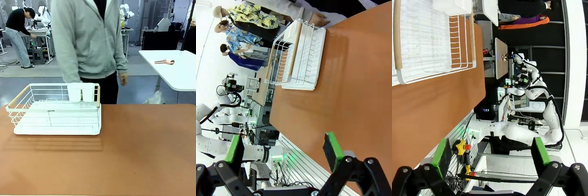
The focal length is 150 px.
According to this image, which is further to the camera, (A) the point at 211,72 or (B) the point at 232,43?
(A) the point at 211,72

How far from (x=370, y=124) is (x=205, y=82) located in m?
5.526

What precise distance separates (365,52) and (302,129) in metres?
0.451

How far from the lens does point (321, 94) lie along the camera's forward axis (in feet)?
2.003

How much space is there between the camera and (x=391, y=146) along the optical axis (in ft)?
0.967

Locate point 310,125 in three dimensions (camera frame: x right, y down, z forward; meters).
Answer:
(0.074, 0.120, 0.641)

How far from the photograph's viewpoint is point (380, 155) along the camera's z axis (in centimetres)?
31.6

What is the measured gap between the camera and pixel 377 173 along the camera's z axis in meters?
0.082

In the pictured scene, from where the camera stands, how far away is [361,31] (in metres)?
0.444

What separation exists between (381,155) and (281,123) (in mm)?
692

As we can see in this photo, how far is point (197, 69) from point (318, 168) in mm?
5379

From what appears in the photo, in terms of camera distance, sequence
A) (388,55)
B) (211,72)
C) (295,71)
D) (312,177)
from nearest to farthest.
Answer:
(388,55), (312,177), (295,71), (211,72)

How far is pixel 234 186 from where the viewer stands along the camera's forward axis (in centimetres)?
7.7

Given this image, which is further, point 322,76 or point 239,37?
point 239,37

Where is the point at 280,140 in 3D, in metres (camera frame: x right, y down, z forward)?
(-0.102, 0.330, 1.113)

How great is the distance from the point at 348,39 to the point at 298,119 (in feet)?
1.482

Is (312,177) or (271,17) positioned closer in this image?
(312,177)

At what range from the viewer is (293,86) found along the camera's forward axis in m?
0.874

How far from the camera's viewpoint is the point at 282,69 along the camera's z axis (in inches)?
42.78

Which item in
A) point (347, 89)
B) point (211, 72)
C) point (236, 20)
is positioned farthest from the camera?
point (211, 72)

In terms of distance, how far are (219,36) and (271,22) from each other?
3.917 metres

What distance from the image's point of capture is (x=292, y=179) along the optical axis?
858mm

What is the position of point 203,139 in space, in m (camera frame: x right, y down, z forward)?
(-0.570, 0.266, 0.787)
